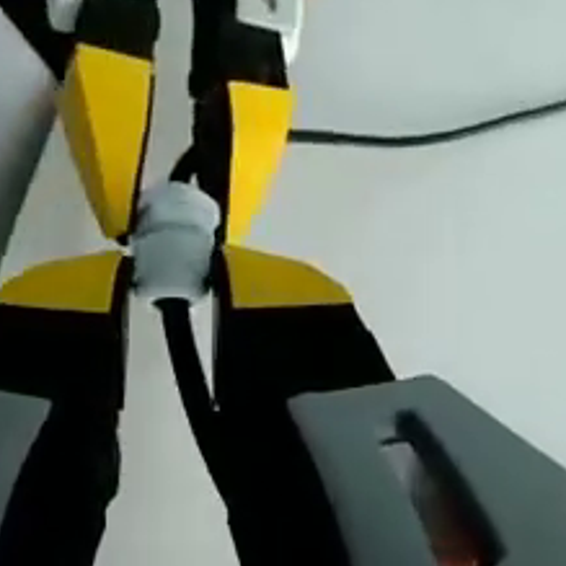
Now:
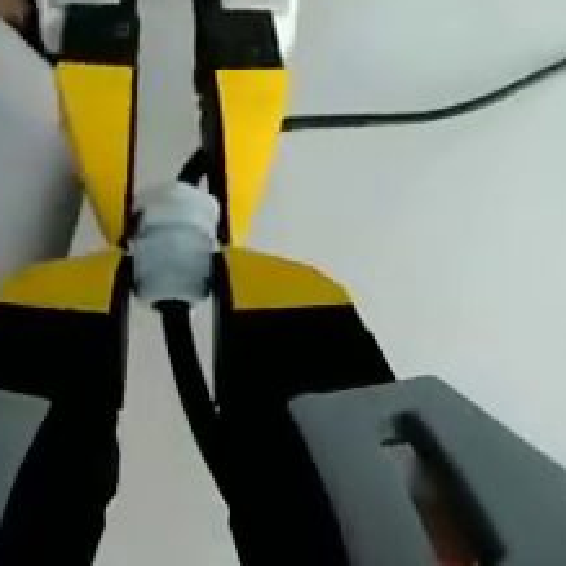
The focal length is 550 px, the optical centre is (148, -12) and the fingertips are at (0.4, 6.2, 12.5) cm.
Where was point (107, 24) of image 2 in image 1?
[127, 14]
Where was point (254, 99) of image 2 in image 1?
[262, 114]
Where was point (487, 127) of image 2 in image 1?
[461, 161]
